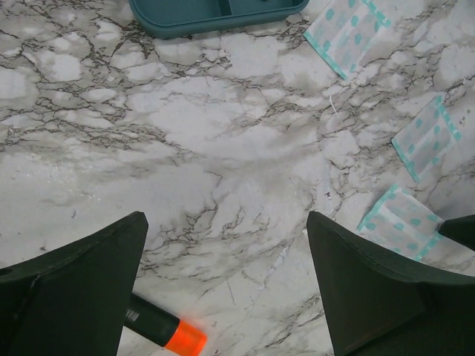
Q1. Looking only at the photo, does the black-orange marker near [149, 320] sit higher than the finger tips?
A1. No.

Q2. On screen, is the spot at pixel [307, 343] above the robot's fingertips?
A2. No.

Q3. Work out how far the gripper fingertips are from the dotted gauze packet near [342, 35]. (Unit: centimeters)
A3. It's 25.4 centimetres.

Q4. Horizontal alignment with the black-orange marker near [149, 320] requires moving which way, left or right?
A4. Left.

